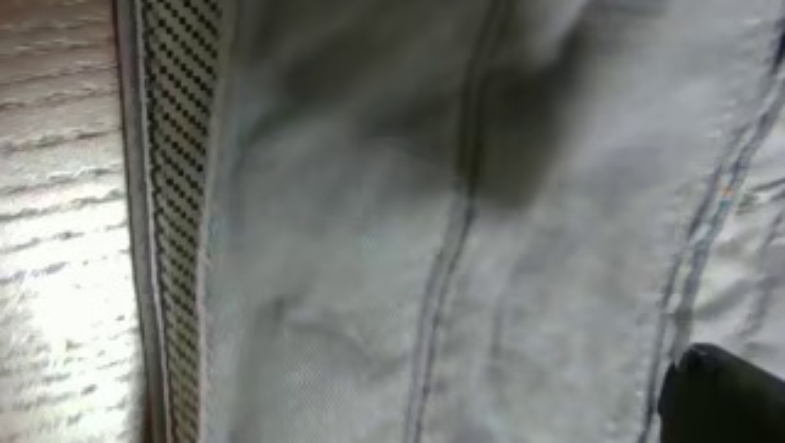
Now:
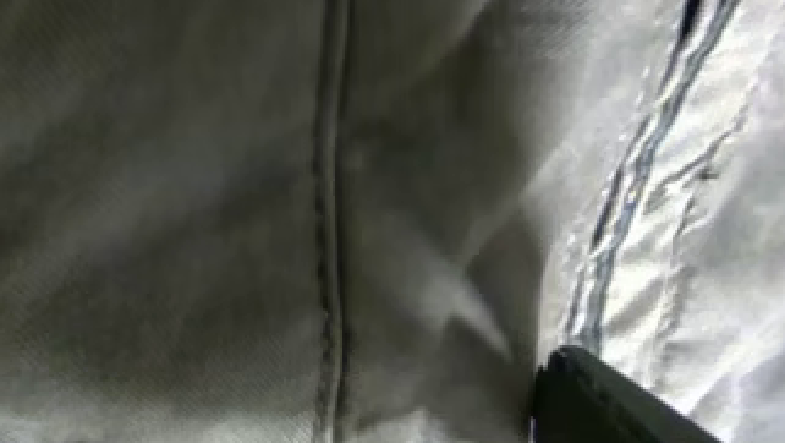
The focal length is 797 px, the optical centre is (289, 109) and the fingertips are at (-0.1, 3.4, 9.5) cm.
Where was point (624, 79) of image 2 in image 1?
[709, 78]
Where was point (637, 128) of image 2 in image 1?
[733, 130]
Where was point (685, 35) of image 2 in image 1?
[780, 61]
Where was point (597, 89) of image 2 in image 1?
[680, 76]
